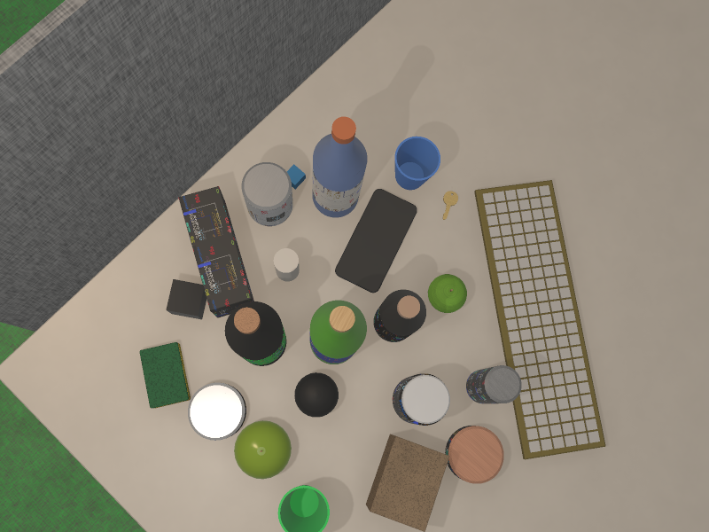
estimated depth of the sponge located at (165, 375) - 44 inches
farthest of the can located at (494, 385) and the key located at (449, 201) - the key
distance from the bottle located at (338, 169) to the key located at (449, 201) - 11 inches
